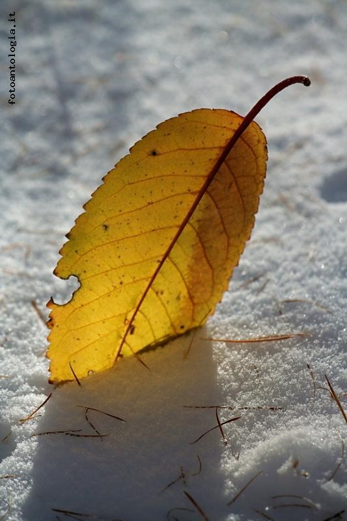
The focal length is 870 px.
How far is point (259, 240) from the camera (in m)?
0.254
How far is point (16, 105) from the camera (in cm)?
32.3
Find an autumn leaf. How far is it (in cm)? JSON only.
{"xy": [159, 238], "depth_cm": 19.7}
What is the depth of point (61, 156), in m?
0.300
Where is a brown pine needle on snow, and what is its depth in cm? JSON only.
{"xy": [257, 338], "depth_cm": 21.6}
